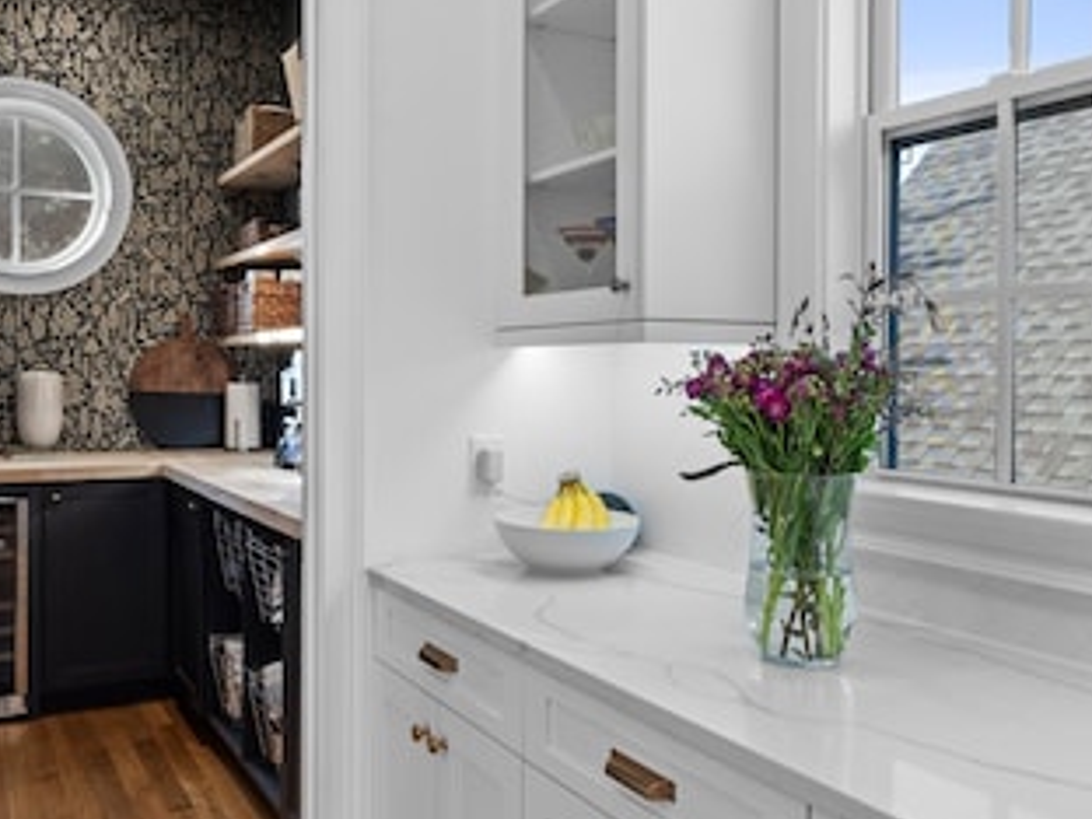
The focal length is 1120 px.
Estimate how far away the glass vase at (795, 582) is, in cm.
151.5
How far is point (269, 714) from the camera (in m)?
3.037
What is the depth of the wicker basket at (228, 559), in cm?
336.5
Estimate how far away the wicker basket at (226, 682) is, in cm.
338.1
